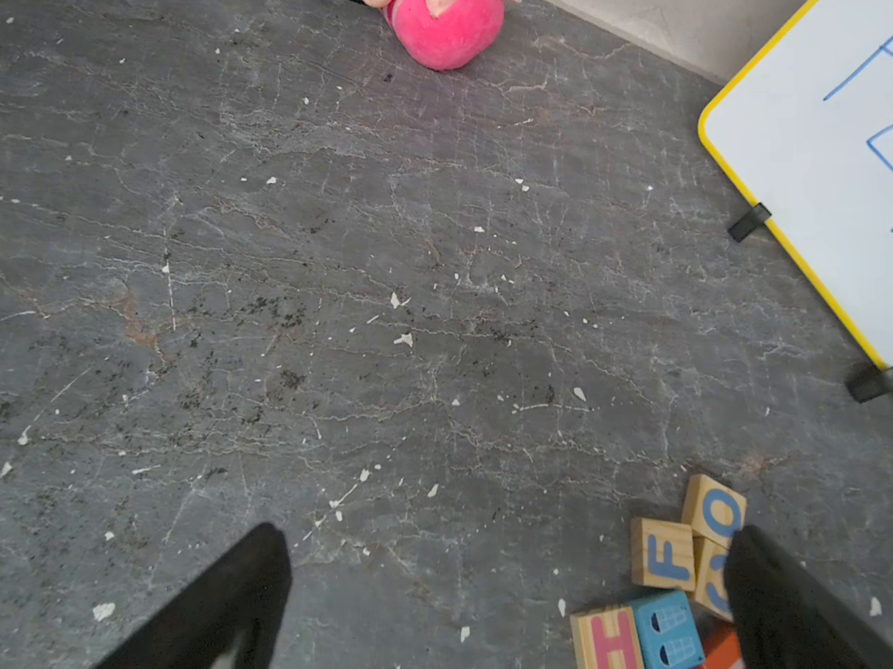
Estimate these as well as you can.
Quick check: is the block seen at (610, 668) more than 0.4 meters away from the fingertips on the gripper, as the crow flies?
no
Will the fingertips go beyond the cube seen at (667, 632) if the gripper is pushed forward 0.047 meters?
no
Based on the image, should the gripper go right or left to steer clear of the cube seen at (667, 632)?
left
